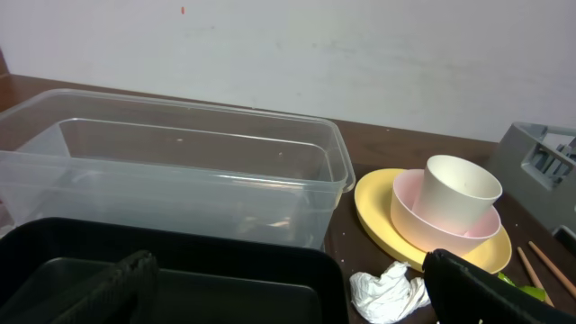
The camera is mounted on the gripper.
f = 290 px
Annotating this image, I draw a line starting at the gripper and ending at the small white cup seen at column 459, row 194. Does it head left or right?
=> Right.
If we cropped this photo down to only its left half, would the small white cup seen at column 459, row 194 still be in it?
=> No.
